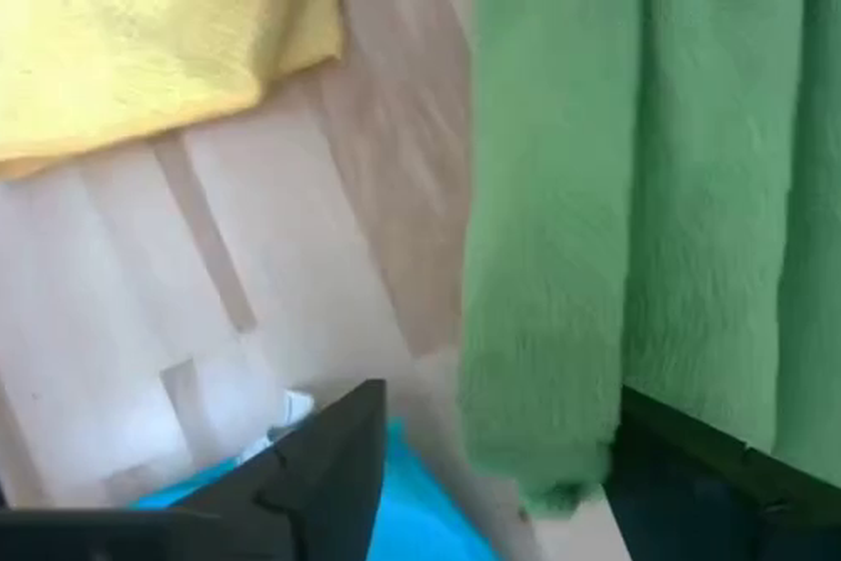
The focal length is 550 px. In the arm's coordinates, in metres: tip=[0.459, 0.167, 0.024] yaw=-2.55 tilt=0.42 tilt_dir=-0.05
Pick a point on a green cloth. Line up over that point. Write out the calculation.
Green cloth: at (720, 257)
Going straight down, the gripper lands at: (486, 397)
Gap right in the image ~ 0.044 m
Gap up in the image ~ 0.028 m
Image right, in the arm's axes = (cos(yaw), sin(yaw)) = (cos(-2.55), sin(-2.55)) = (-0.830, -0.558)
Image up, in the arm's axes = (-sin(yaw), cos(yaw)) = (0.558, -0.830)
Move = gap right * image right + gap up * image up = 0.044 * (-0.830, -0.558) + 0.028 * (0.558, -0.830) = (-0.021, -0.048) m
New position = tip + move = (0.459, 0.167) + (-0.021, -0.048) = (0.438, 0.119) m
Distance to move = sqrt((-0.021)**2 + (-0.048)**2) = 0.052 m
Lined up before moving (within 0.02 m)? 0.052 >= 0.02, so no
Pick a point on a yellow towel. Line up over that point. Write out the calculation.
Yellow towel: at (71, 76)
Going straight down, the gripper lands at: (486, 397)
Gap right in the image ~ -0.139 m
Gap up in the image ~ 0.081 m
Image right, in the arm's axes = (cos(yaw), sin(yaw)) = (cos(-2.55), sin(-2.55)) = (-0.830, -0.558)
Image up, in the arm's axes = (-sin(yaw), cos(yaw)) = (0.558, -0.830)
Move = gap right * image right + gap up * image up = -0.139 * (-0.830, -0.558) + 0.081 * (0.558, -0.830) = (0.161, 0.010) m
New position = tip + move = (0.459, 0.167) + (0.161, 0.010) = (0.620, 0.177) m
Distance to move = sqrt(0.161**2 + 0.010**2) = 0.161 m
Lined up before moving (within 0.02 m)? 0.161 >= 0.02, so no
